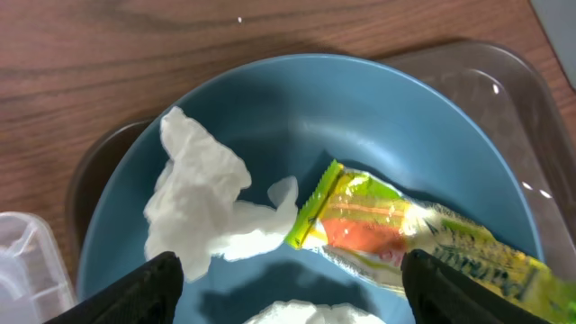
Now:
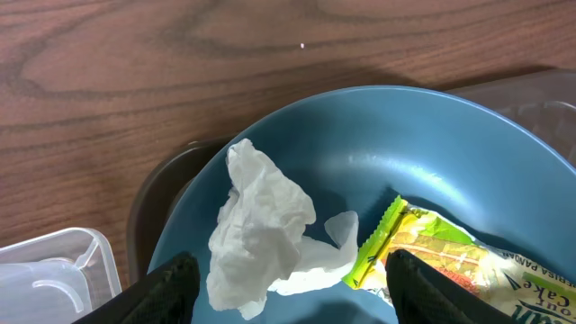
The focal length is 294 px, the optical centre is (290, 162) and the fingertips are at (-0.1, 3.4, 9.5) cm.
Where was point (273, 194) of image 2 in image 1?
[200, 157]
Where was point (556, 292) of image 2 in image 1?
[465, 233]
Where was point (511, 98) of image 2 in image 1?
[434, 67]
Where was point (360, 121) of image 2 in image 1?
[294, 90]
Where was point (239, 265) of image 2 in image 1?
[173, 226]
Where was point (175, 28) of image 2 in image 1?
[104, 2]
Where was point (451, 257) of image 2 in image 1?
[382, 213]
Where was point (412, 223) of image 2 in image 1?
[347, 184]
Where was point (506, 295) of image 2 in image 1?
[427, 240]
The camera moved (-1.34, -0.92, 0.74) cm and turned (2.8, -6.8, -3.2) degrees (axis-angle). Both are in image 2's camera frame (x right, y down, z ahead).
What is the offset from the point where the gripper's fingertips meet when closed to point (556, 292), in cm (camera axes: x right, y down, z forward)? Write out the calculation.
Same point in image 1: (465, 233)
Lens distortion: small
With the camera's turn undone = (465, 233) rotated by (-2.8, 6.8, 3.2) degrees = (514, 267)
Shift in x = 514 − 556 = -42 px
Pixels from centre = 514 − 290 = 224 px
Depth = (focal length × move right − pixels from centre × move ahead) / shift = (294 × (-1.34) − 224 × 0.74) / (-42) = (-393.96 − 165.76) / (-42) = -559.72 / (-42) = 13.3 cm
Right of the camera ≈ 12.2 cm
Down from the camera ≈ 6.0 cm
Offset = (right, down, depth) − fingertips = (12.2, 6.0, 13.3) − (-0.1, 3.4, 9.5) = (12.3, 2.6, 3.8) cm
Between the fingers? no
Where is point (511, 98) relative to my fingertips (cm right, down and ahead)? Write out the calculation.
Same point in image 1: (434, 67)
Lens distortion: small, but there's too little parallax to triangulate reliably
Depth ≈ 17.6 cm
Right of the camera ≈ 13.5 cm
Down from the camera ≈ -3.9 cm
Offset = (right, down, depth) − fingertips = (13.5, -3.9, 17.6) − (-0.1, 3.4, 9.5) = (13.6, -7.3, 8.1) cm
Between the fingers? no
